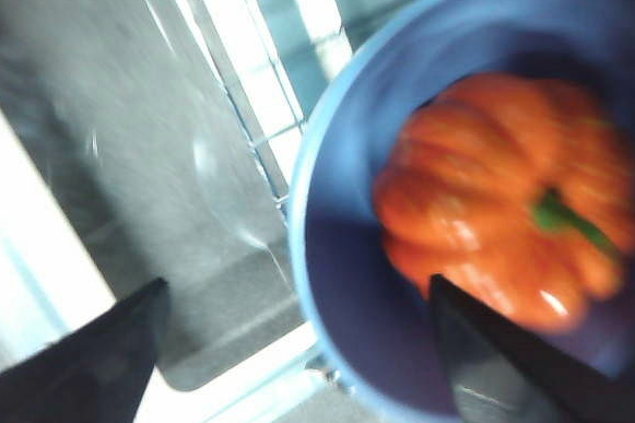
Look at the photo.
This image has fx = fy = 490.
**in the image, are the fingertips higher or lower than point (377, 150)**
lower

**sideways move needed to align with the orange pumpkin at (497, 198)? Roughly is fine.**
7 centimetres to the right

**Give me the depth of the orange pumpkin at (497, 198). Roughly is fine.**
17 centimetres

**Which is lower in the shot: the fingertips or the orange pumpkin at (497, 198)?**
the fingertips

